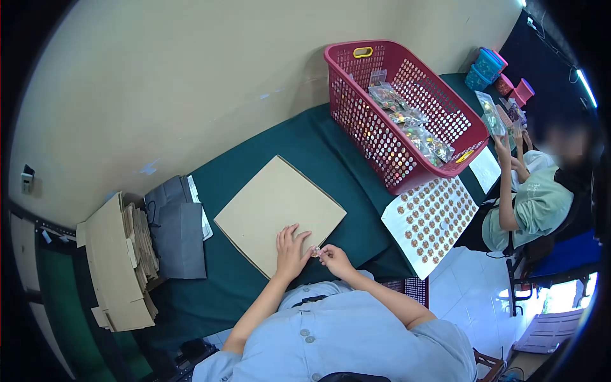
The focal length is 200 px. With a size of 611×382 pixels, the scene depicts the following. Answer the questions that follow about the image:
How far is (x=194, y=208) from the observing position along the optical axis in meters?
0.670

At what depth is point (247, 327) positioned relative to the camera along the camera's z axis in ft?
1.148

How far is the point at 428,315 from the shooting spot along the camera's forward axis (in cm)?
33.0

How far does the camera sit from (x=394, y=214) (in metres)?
0.652

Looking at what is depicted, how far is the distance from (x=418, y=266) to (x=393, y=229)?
175mm

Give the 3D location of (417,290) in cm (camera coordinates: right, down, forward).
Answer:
(78.9, 70.1, 113.5)

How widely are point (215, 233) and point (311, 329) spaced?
1.781ft

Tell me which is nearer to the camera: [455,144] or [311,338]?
[311,338]

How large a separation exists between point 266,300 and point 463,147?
33.02 inches

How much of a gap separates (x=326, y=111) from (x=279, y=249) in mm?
613

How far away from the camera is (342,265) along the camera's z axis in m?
0.474

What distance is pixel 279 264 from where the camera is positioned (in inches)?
20.20

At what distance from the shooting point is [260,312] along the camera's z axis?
383mm

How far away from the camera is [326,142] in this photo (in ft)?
2.462

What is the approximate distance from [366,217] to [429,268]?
12.65 inches

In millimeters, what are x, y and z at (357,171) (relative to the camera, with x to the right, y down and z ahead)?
(183, -84, 714)

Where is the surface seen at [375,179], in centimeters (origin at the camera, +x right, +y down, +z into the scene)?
(24.9, -5.5, 69.8)

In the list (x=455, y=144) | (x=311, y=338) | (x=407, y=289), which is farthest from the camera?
(x=407, y=289)

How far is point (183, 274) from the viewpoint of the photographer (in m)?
0.570

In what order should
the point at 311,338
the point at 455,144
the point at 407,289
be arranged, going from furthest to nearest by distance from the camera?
the point at 407,289 → the point at 455,144 → the point at 311,338

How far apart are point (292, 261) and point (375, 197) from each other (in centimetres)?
37.4

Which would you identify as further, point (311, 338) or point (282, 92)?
point (282, 92)
